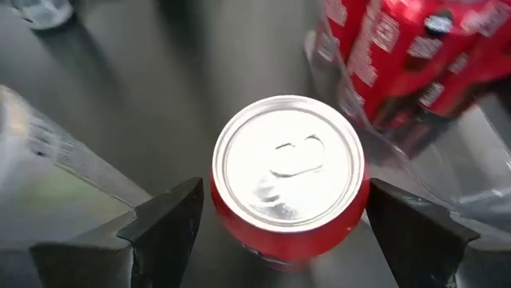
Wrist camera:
tcp to the red soda can at (345, 11) along the approach axis, how far
Give it in centimetres. 14.3 cm
In this picture, the red soda can at (345, 11) is left of the gripper or right? right
Which vertical adjustment, up or down in the camera picture, aims the jaws straight at the red soda can at (345, 11)? up
